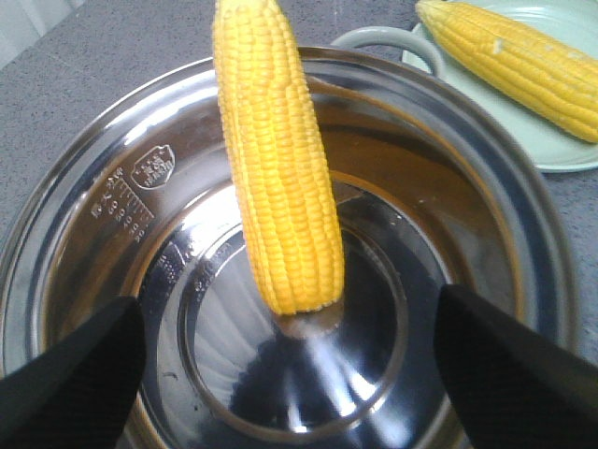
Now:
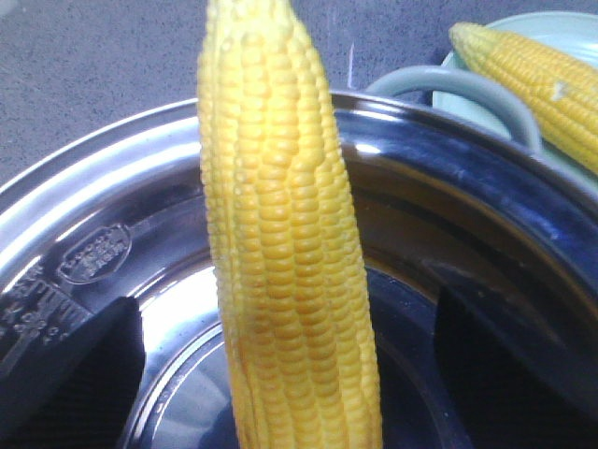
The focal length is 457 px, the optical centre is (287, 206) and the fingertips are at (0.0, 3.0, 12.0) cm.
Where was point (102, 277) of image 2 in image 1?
[158, 187]
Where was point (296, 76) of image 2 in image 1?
[270, 30]
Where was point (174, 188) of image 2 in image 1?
[202, 120]
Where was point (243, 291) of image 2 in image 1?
[247, 168]
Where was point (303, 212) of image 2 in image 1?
[279, 115]
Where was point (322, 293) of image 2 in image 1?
[294, 166]
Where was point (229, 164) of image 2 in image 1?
[233, 88]
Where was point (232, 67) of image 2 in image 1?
[231, 27]
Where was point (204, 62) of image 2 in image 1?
[215, 26]
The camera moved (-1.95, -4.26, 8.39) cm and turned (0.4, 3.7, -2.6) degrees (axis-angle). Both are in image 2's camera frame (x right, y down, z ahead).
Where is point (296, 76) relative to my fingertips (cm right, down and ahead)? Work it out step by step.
In image 1: (270, 30)
Lens distortion: small
With the camera's turn undone = (270, 30) rotated by (-0.4, -3.7, 2.6) degrees = (248, 32)
Parallax in x = 248 − 296 = -48 px
Pixels from centre = 248 − 287 = -39 px
Depth = (focal length × move right − pixels from centre × move ahead) ÷ parallax = (457 × (-1.95) − (-39) × 8.39) ÷ (-48) = (-891.15 − (-327.21)) ÷ (-48) = -563.94 ÷ (-48) = 11.7 cm
Right of the camera = (x − centre x) × depth ÷ focal length = (296 − 287) × 11.7 ÷ 457 = 0.2 cm
Down from the camera = (y − centre y) × depth ÷ focal length = (76 − 206) × 11.7 ÷ 457 = -3.3 cm
From the fingertips = (right, down, depth) − fingertips = (0.2, -3.3, 11.7) − (0.0, 3.0, 12.0) = (0.2, -6.3, -0.3) cm
Is that point where the fingertips would close? no
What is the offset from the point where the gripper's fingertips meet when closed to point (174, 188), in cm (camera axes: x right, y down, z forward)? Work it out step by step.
In image 1: (202, 120)
Lens distortion: small
With the camera's turn undone = (202, 120) rotated by (-0.4, -3.7, 2.6) degrees = (175, 118)
Parallax in y = 118 − 188 = -70 px
Pixels from centre = 118 − 206 = -88 px
Depth = (focal length × move down − pixels from centre × move ahead) ÷ parallax = (457 × (-4.26) − (-88) × 8.39) ÷ (-70) = (-1946.82 − (-738.32)) ÷ (-70) = -1208.5 ÷ (-70) = 17.3 cm
Right of the camera = (x − centre x) × depth ÷ focal length = (174 − 287) × 17.3 ÷ 457 = -4.3 cm
Down from the camera = (y − centre y) × depth ÷ focal length = (188 − 206) × 17.3 ÷ 457 = -0.7 cm
From the fingertips = (right, down, depth) − fingertips = (-4.3, -0.7, 17.3) − (0.0, 3.0, 12.0) = (-4.3, -3.7, 5.3) cm
Is that point where the fingertips would close? no
